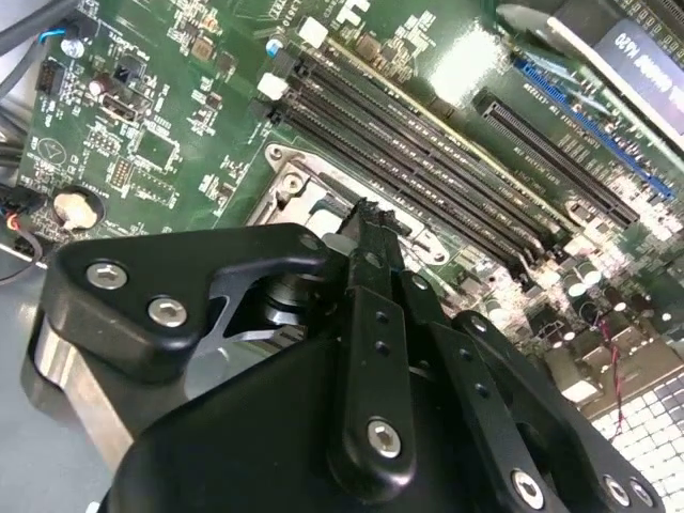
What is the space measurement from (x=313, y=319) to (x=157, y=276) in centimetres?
4.5

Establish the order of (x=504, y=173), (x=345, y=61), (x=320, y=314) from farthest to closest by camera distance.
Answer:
1. (x=504, y=173)
2. (x=345, y=61)
3. (x=320, y=314)

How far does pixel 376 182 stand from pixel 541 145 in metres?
0.068

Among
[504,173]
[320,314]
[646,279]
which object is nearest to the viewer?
[320,314]

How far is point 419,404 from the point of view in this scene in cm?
8.2

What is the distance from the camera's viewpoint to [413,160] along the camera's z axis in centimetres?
18.3

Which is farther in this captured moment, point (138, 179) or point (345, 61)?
point (138, 179)

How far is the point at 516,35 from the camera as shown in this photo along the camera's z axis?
0.444ft

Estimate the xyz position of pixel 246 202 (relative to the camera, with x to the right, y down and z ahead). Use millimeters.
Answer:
(-44, -25, 200)

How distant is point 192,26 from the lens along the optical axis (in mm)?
157

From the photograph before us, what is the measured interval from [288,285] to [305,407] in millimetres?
41

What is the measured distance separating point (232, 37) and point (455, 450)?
15.8 cm

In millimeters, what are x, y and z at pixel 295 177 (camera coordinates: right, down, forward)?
(-19, -33, 184)

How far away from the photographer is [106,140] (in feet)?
0.610

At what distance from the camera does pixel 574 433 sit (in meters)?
0.087

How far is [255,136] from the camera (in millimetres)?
182

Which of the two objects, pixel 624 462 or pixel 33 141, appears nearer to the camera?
pixel 624 462

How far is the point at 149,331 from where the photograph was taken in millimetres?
65

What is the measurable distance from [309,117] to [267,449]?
14.3 cm

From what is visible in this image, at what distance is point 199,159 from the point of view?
18.9 cm

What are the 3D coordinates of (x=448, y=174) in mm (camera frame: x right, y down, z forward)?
(47, -35, 184)

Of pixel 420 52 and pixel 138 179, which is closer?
pixel 420 52

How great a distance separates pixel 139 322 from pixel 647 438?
0.235m
